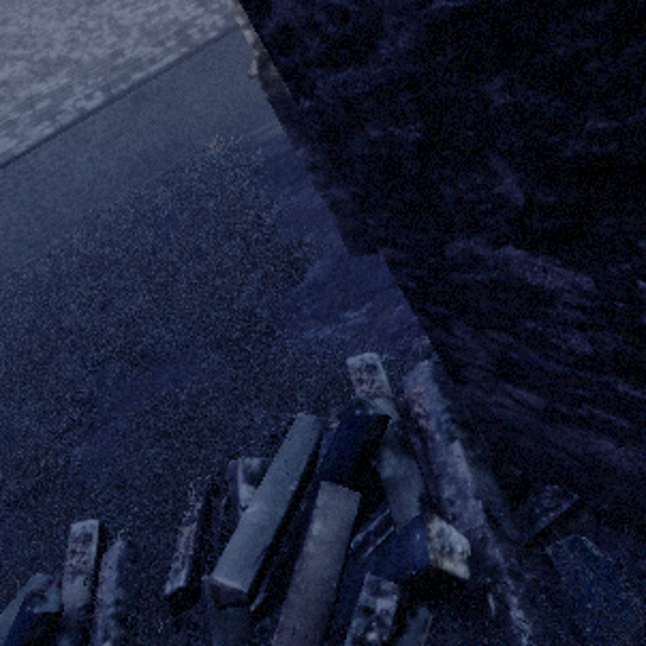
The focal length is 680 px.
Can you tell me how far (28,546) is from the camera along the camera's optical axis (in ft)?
16.6

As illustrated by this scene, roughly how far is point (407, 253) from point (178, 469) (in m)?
2.26

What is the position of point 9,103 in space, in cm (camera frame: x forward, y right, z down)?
(2007, -1007, -696)

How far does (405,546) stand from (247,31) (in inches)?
191

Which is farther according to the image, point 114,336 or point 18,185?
point 18,185

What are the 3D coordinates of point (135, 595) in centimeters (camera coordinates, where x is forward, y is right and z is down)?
(385, -100, 138)

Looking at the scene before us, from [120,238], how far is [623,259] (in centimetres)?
1134

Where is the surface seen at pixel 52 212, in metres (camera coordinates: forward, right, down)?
(20.07, -8.37, -3.36)

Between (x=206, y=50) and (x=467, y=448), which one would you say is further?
(x=206, y=50)

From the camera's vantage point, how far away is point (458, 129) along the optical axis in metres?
2.28

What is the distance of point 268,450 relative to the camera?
177 inches

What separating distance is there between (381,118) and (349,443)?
5.66ft

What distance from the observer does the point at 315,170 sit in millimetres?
6824

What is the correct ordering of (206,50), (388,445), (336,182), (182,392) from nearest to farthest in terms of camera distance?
(388,445) < (182,392) < (336,182) < (206,50)

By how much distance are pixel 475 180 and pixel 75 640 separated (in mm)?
3142

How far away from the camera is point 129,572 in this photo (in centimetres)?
388

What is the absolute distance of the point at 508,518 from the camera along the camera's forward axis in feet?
10.8

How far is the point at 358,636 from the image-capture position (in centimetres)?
277

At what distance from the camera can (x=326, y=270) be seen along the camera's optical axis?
24.3 feet

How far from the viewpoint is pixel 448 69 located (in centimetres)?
212

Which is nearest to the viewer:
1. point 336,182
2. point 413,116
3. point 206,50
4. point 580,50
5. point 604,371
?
point 580,50

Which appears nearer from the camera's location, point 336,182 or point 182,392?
point 182,392

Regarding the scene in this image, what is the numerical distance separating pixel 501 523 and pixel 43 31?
24.0m
